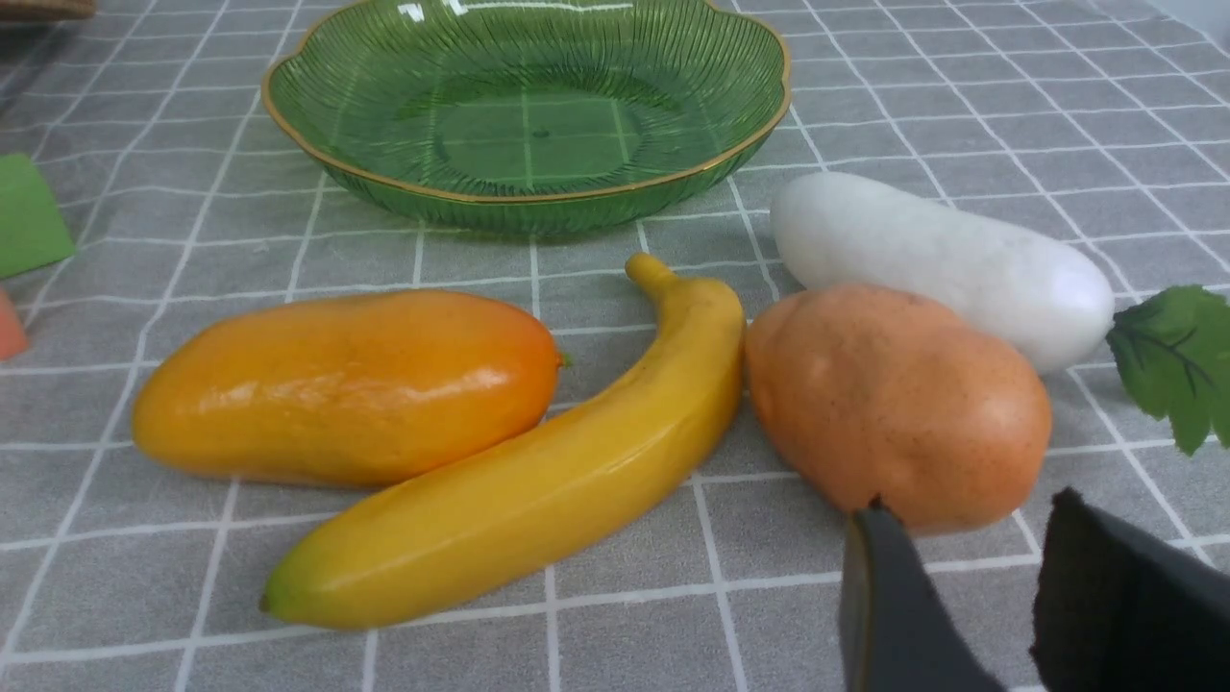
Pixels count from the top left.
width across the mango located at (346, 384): 6 cm.
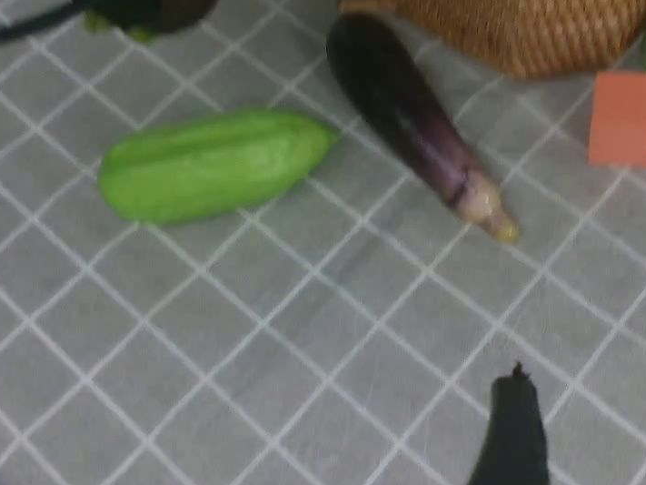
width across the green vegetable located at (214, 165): 5 cm.
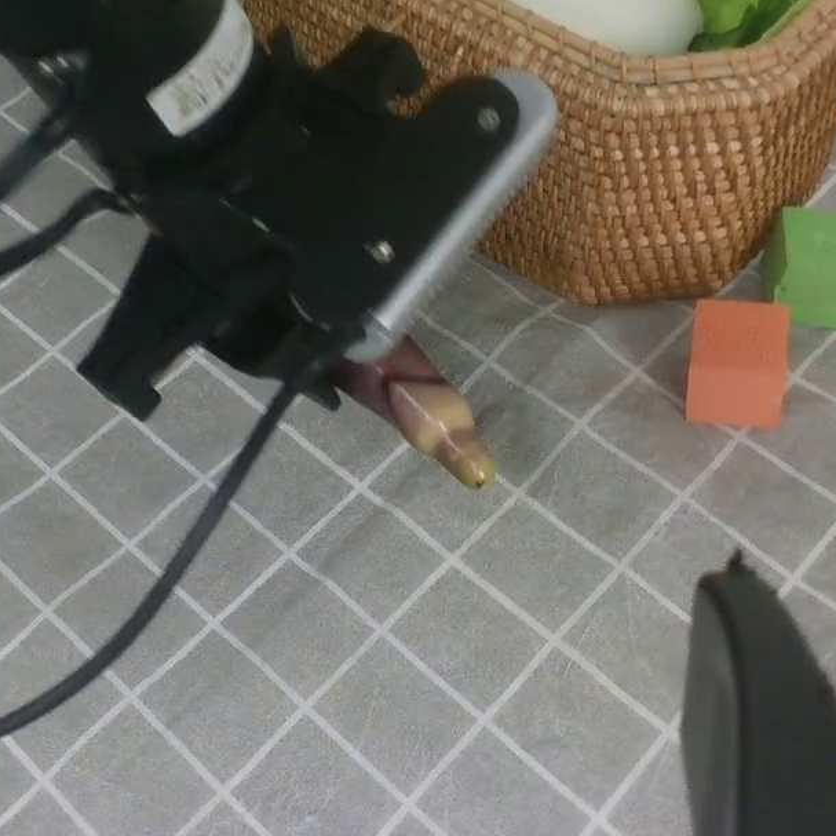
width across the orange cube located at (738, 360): 4 cm.
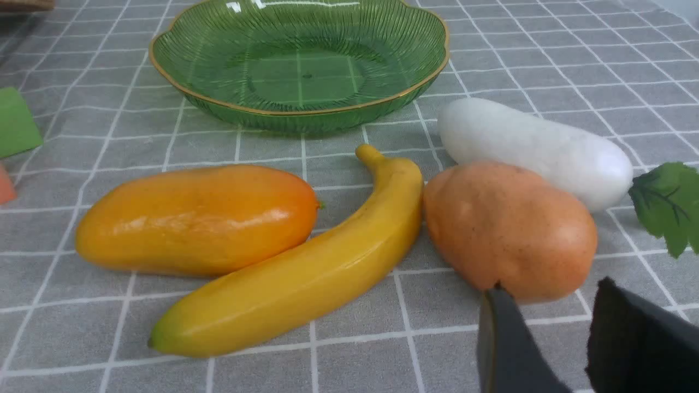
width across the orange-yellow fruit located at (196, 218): 6 cm.
